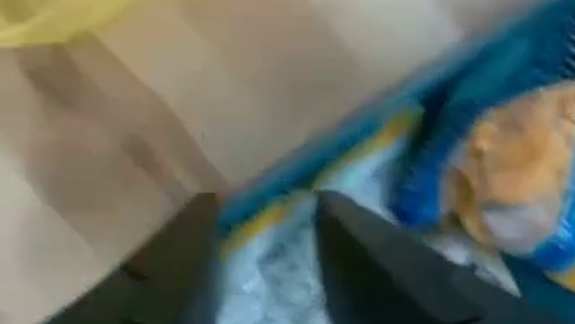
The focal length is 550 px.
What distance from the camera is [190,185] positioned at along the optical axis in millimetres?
219

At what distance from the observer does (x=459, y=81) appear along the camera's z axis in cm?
20.4

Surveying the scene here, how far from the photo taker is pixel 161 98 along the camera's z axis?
21.6 centimetres

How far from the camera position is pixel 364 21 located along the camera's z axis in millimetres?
235

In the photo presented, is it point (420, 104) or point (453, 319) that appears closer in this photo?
point (453, 319)

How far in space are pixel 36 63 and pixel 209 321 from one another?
161mm

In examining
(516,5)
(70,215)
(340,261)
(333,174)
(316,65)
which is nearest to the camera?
(340,261)

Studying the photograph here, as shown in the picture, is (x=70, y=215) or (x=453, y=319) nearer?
(x=453, y=319)

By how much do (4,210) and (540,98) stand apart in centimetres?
19.3

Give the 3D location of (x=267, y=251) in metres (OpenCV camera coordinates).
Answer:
(-0.007, 0.027, 0.169)

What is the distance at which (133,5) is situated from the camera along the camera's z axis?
8.34 inches

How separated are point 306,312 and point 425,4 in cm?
14.1

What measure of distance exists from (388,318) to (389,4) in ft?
0.597

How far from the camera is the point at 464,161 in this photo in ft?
0.603

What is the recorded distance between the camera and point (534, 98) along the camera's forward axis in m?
0.187

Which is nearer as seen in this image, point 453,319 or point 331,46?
point 453,319

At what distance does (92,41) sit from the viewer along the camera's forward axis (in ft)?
0.684

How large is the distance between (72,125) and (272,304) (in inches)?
4.04

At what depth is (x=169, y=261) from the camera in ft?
0.248

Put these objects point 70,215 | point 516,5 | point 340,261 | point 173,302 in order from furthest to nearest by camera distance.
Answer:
1. point 516,5
2. point 70,215
3. point 340,261
4. point 173,302

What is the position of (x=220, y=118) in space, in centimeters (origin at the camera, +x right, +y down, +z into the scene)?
(-2.7, -1.8, 22.1)

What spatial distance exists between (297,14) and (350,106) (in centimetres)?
4.4

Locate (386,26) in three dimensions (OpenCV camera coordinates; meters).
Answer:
(0.041, -0.057, 0.238)
